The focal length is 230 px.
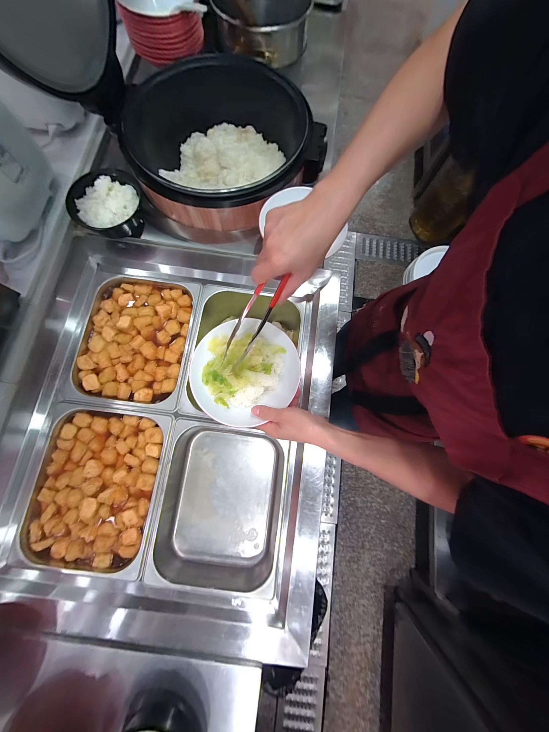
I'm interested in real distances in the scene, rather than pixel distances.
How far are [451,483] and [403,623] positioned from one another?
110.1 centimetres

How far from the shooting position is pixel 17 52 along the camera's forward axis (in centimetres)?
40.2

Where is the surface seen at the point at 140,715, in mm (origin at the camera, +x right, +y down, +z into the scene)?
(-224, 586, 393)

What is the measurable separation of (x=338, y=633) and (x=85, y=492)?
1316mm

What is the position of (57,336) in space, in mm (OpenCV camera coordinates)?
(-521, -71, 562)

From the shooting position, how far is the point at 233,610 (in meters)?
0.446

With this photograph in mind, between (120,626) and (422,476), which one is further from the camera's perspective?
(120,626)

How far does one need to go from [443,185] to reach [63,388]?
2.087m

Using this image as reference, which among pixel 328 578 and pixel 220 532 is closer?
pixel 220 532

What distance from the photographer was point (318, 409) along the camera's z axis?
520mm

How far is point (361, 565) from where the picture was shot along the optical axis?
113.2 centimetres

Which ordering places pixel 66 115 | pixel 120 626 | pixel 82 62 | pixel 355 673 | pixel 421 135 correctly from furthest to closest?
pixel 355 673, pixel 66 115, pixel 82 62, pixel 120 626, pixel 421 135

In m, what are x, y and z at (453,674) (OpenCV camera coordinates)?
(0.546, 0.943, 0.717)

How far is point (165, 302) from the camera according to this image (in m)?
0.598

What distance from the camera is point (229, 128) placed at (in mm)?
728

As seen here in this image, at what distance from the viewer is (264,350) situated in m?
0.434

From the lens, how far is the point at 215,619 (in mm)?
440

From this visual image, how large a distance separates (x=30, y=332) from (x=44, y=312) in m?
0.053

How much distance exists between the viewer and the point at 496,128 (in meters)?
0.183

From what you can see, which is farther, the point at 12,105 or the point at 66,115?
the point at 66,115

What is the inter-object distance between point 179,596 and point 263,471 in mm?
269

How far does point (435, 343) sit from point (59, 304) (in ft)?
2.512

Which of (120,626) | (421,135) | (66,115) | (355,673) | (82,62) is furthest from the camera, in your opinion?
(355,673)
